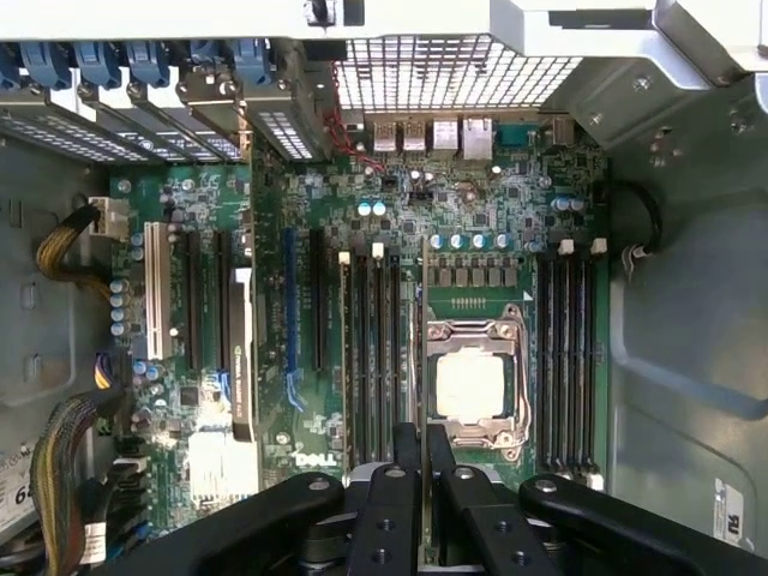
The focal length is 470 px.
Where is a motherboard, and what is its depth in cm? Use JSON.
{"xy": [480, 216], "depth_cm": 30.2}
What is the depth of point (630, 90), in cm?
19.3
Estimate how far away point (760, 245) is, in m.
0.171
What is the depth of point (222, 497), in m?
0.306
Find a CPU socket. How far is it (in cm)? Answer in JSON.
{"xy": [471, 387], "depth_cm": 29.9}
